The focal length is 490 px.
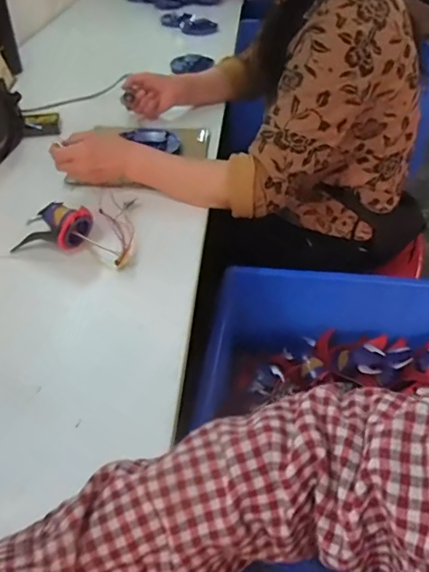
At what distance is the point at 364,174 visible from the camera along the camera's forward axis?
817 millimetres

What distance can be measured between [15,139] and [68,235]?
0.338 meters

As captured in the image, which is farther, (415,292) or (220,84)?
(220,84)

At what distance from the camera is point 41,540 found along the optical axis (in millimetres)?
298

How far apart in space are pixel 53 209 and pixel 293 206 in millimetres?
427

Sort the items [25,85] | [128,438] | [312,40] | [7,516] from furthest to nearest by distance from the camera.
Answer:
[25,85], [312,40], [128,438], [7,516]

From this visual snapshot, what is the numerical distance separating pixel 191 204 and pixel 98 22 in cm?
144.8

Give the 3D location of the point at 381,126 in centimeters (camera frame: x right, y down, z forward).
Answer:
(25.7, -24.5, 76.0)

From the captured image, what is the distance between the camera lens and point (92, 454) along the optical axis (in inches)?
19.36

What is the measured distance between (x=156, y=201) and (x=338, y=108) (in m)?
0.291

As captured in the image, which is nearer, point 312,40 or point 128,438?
point 128,438

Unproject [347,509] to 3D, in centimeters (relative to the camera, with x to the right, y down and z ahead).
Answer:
(7.3, 12.3, 27.2)

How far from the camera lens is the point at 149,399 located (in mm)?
547

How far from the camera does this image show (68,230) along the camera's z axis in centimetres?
63.8

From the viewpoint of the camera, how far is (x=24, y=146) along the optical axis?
864 mm

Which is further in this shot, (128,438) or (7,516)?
(128,438)

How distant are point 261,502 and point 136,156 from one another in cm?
54.5

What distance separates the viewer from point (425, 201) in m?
1.968

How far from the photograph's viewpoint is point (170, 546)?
29.6cm

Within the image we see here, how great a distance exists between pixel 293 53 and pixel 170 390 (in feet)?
1.615

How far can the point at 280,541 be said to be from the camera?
1.002 ft

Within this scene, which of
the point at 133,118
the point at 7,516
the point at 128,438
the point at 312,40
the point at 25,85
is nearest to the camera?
the point at 7,516

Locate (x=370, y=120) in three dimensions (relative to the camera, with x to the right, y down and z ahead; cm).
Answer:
(23.6, -25.2, 74.8)
